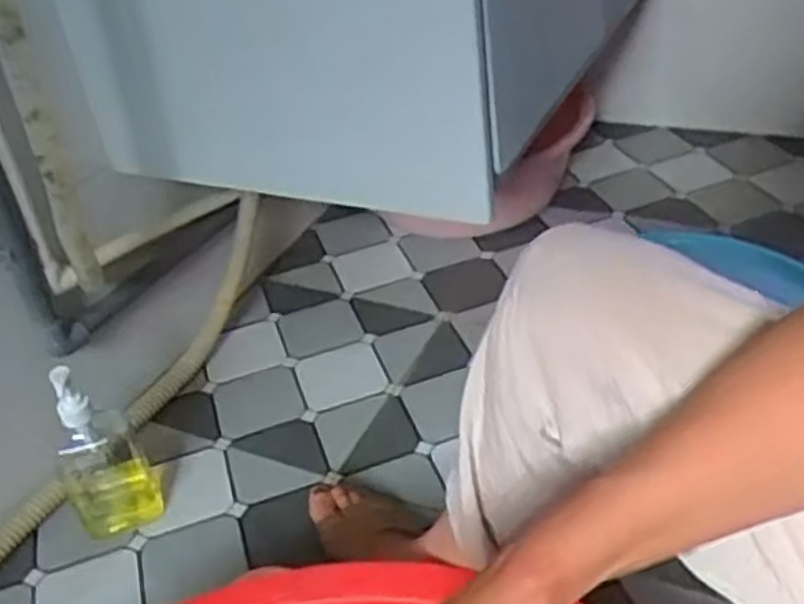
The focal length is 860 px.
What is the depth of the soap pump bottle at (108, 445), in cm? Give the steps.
Endpoints: (50, 369), (138, 527)
Physical size ≈ 18.8 cm
Size in the image = √((138 − 50)² + (527 − 369)²) = 181 px
Depth = focal length × physical size ÷ size in the image = 860 × 18.8 ÷ 181 = 89.3 cm
